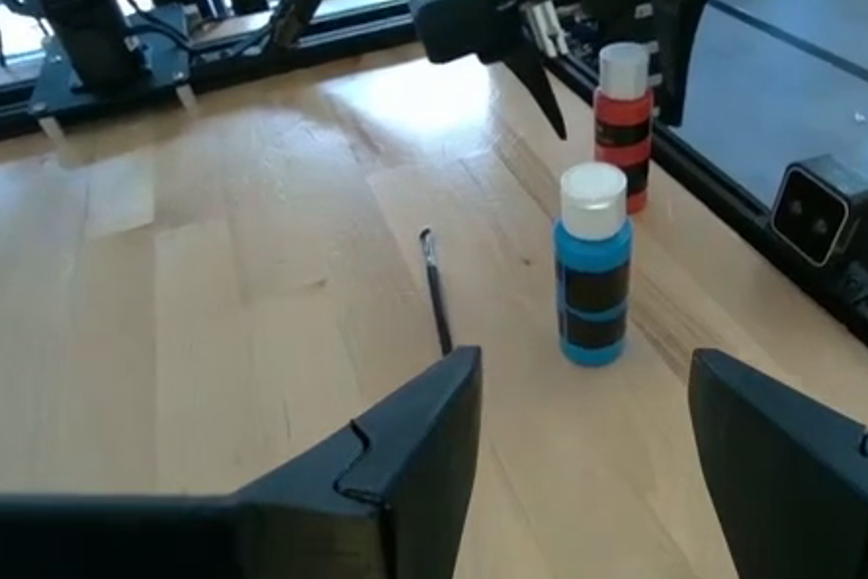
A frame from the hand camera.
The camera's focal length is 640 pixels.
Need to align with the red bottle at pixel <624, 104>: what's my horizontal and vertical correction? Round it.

Right by 4 cm and up by 2 cm.

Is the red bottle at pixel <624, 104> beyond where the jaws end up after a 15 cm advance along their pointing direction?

Yes.

